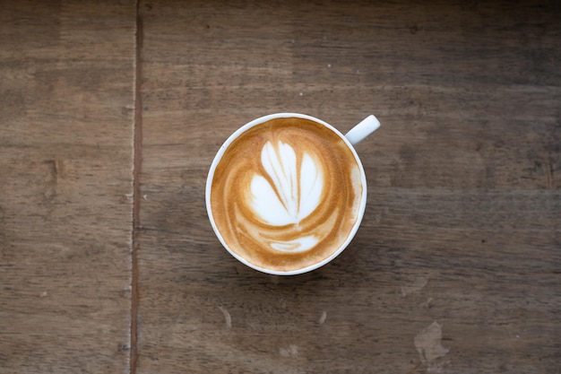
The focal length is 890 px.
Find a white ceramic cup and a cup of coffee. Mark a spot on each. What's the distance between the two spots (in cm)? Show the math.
White ceramic cup: at (347, 138), depth ~ 52.8 cm
Cup of coffee: at (288, 192), depth ~ 51.9 cm
Gap across the image ~ 4.7 cm
Depth gap = 52.8 - 51.9 = 0.9 cm
Straight-line distance = sqrt(gap across the image**2 + depth gap**2) = sqrt(4.7**2 + 0.9**2) = 4.8 cm
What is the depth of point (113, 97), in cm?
56.8
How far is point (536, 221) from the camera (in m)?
0.568
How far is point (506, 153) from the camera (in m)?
0.570
